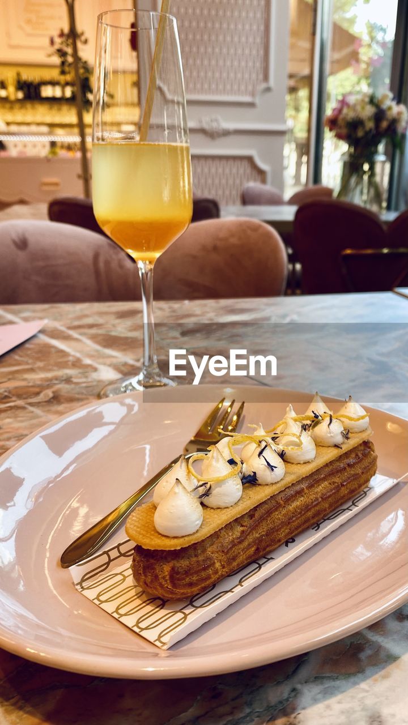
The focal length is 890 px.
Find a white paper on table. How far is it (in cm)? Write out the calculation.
Location: (206, 604)
Endpoints: (96, 604), (395, 482)
Size in the image = sqrt((395 - 96)**2 + (604 - 482)**2) = 323 px
Real size ~ 11.2 cm
Depth = focal length * real size / size in the image = 890 * 11.2 / 323 = 30.9 cm
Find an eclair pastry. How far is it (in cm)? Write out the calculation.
Location: (250, 514)
Endpoints: (135, 579), (372, 444)
Size in the image = sqrt((372 - 135)**2 + (579 - 444)**2) = 273 px
Real size ~ 10.0 cm
Depth = focal length * real size / size in the image = 890 * 10.0 / 273 = 32.6 cm
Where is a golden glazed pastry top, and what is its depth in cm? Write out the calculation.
Location: (228, 515)
Endpoints: (136, 543), (369, 434)
Size in the image = sqrt((369 - 136)**2 + (543 - 434)**2) = 257 px
Real size ~ 9.3 cm
Depth = focal length * real size / size in the image = 890 * 9.3 / 257 = 32.2 cm
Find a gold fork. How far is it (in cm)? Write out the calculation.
Location: (130, 504)
Endpoints: (62, 566), (243, 402)
Size in the image = sqrt((243 - 62)**2 + (566 - 402)**2) = 244 px
Real size ~ 9.8 cm
Depth = focal length * real size / size in the image = 890 * 9.8 / 244 = 35.7 cm
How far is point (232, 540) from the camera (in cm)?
31.8
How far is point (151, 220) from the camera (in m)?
0.50
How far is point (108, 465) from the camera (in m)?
0.40
